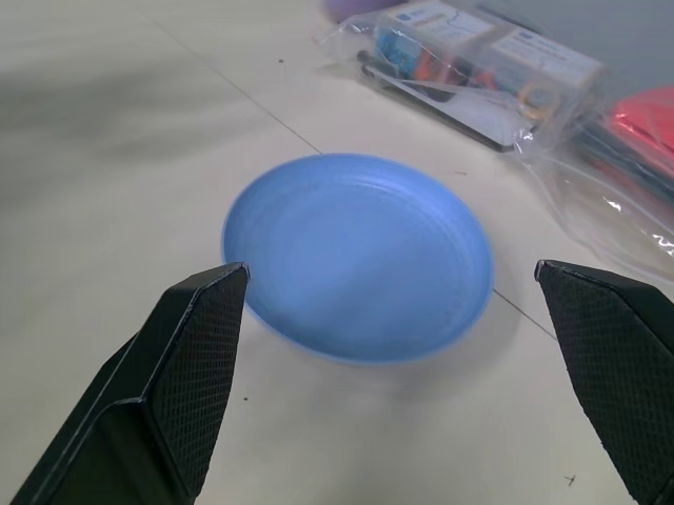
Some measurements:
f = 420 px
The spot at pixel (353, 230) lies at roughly 33.5 centimeters from the camera.
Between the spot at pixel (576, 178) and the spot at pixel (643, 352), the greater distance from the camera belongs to the spot at pixel (576, 178).
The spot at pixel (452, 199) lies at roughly 34.4 centimeters from the camera.
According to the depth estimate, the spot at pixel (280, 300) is 27.8 centimeters from the camera.
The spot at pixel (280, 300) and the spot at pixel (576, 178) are 30.5 centimeters apart.
